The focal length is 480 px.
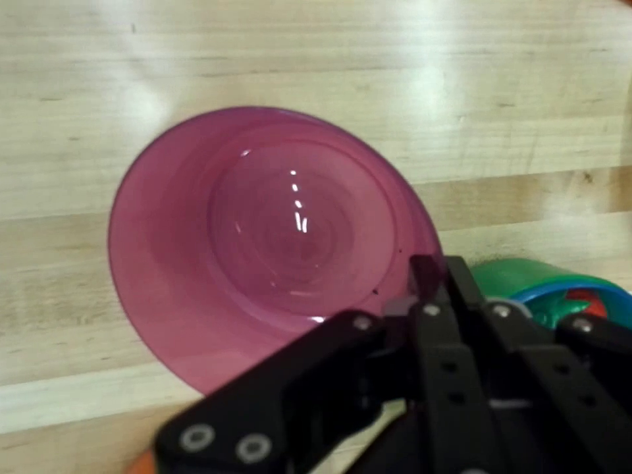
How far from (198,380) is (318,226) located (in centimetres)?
8.9

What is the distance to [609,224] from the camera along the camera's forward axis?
0.821 feet

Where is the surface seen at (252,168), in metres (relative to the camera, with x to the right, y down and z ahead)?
(-0.025, -0.027, 0.192)

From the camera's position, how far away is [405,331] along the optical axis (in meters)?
0.123

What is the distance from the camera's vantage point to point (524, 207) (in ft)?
0.783

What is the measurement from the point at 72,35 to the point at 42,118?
3.3 cm

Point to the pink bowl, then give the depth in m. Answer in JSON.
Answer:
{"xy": [301, 224], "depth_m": 0.198}

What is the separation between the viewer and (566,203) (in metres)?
0.241

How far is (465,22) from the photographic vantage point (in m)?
0.201

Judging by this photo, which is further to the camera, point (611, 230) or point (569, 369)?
point (611, 230)

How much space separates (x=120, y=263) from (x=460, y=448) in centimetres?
16.8

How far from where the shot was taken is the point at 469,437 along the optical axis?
73 millimetres

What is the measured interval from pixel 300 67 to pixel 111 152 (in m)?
0.083

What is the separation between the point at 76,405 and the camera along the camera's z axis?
242 mm

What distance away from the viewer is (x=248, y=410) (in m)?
0.090

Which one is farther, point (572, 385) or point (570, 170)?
point (570, 170)

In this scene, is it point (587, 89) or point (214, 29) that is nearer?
point (214, 29)

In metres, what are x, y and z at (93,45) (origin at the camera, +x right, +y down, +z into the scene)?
(-0.081, -0.071, 0.186)
